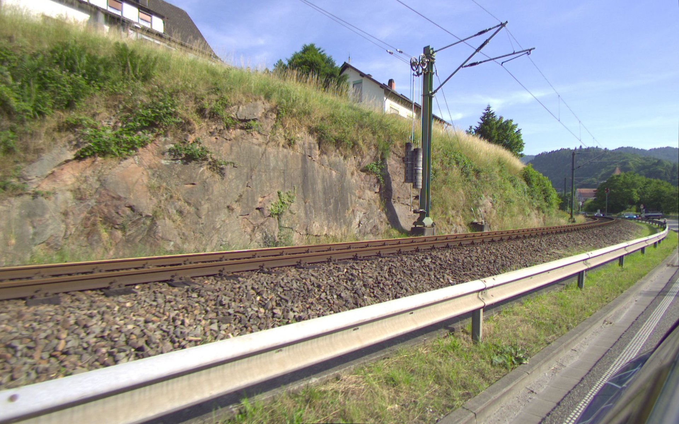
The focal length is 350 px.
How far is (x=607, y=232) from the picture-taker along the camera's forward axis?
637 inches

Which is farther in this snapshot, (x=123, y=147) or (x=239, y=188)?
(x=239, y=188)

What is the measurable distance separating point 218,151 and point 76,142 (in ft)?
9.47

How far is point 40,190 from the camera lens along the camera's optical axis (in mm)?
6696

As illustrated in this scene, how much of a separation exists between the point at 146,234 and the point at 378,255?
201 inches

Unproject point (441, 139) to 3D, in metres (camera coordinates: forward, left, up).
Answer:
(20.14, -6.12, 3.80)

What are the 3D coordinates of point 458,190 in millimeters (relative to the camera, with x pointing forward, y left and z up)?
(17965, -6328, 862)

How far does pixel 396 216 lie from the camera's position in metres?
15.2

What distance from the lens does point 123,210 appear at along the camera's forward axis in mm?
7592

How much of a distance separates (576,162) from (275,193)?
4164cm

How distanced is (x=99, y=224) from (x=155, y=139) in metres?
2.35

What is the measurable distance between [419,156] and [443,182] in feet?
13.7

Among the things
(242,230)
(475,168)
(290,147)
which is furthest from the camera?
(475,168)

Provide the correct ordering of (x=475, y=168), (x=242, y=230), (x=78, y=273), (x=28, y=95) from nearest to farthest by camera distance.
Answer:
(x=78, y=273) → (x=28, y=95) → (x=242, y=230) → (x=475, y=168)

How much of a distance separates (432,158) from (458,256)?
1160 cm

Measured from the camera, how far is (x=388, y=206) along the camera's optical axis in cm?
1514

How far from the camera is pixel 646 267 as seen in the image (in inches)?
353

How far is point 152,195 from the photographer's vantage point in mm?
8095

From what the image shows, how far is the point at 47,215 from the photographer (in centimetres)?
676

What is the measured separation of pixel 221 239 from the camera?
892 cm

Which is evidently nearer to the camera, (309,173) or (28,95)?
(28,95)

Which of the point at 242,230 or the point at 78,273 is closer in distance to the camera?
the point at 78,273

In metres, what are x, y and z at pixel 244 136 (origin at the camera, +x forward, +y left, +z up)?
(10.02, 2.57, 1.96)
